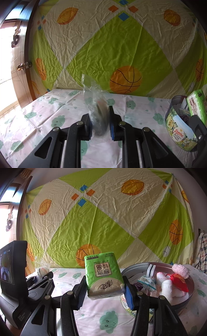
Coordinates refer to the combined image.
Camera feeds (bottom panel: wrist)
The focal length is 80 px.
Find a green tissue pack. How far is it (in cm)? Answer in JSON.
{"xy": [103, 275], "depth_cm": 10.2}
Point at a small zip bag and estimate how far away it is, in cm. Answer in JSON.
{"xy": [147, 281], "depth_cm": 18.9}
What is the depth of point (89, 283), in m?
0.097
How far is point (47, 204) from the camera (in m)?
0.338
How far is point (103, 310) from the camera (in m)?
0.184
